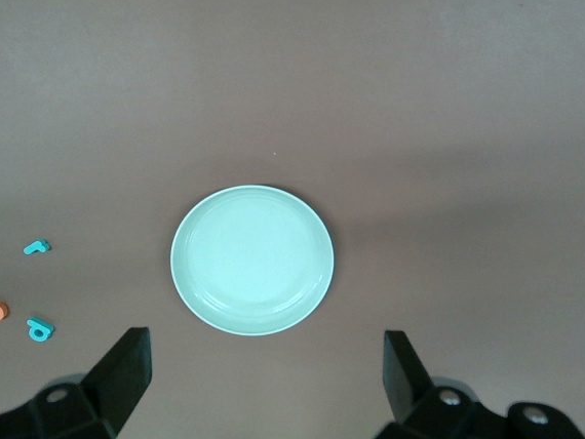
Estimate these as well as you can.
<question>Robot self-check: advance 6 in in gripper direction; still short of the blue plate at 251,249?</question>
<answer>yes</answer>
<question>Is the blue plate at 251,249 on the left or right of the gripper as seen in the photo?</question>
<answer>left</answer>
